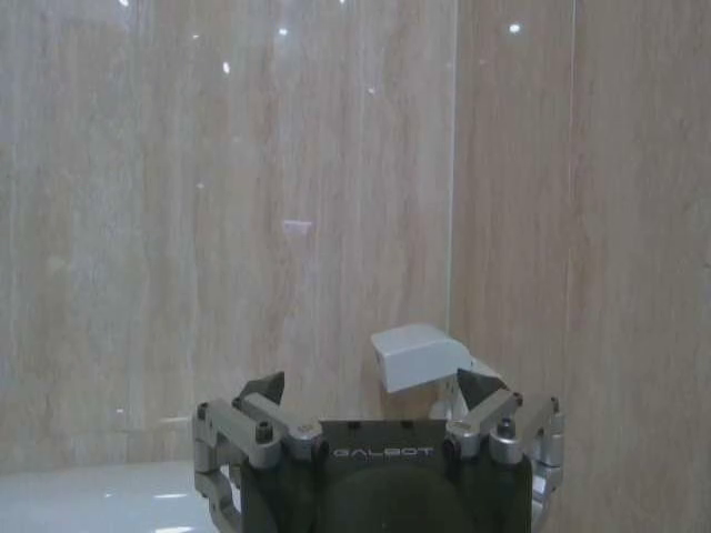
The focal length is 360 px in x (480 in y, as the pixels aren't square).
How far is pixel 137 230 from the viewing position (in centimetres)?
48.6

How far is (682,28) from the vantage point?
0.250m

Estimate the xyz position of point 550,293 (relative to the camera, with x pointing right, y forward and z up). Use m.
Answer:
(0.196, 0.365, -0.016)

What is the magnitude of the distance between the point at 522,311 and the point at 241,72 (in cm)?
45.2

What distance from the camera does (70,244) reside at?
470 millimetres

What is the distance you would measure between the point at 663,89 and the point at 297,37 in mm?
453

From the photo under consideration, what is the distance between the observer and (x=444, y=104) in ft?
1.905

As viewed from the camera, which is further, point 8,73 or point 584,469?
point 8,73

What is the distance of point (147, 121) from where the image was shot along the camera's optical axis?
49.3cm

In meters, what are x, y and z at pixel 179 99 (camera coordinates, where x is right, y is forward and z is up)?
(-0.252, 0.503, 0.183)

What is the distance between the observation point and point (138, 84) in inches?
19.42

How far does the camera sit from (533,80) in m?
0.398

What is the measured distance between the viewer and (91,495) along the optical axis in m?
0.452

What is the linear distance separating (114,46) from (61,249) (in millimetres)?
219

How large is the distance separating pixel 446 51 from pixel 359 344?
0.383 m

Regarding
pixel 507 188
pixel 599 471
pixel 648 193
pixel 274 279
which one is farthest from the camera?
pixel 274 279

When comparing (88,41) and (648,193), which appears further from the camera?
(88,41)
